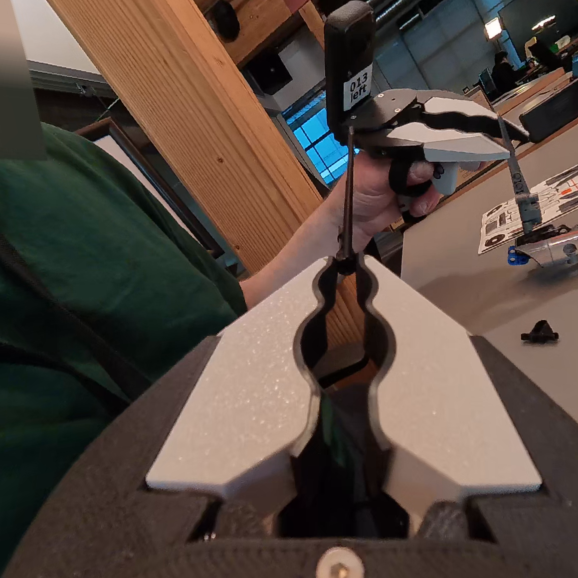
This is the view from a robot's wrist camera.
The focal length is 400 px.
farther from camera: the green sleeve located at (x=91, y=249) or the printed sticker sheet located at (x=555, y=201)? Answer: printed sticker sheet
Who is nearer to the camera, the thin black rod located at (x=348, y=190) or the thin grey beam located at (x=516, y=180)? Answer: thin black rod
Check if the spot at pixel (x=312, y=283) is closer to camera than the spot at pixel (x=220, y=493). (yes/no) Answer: no
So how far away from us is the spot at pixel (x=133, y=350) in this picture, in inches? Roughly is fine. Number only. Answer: 11
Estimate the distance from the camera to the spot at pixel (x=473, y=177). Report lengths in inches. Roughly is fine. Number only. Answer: 30
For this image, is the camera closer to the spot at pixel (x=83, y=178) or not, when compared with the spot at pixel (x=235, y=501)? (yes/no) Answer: no
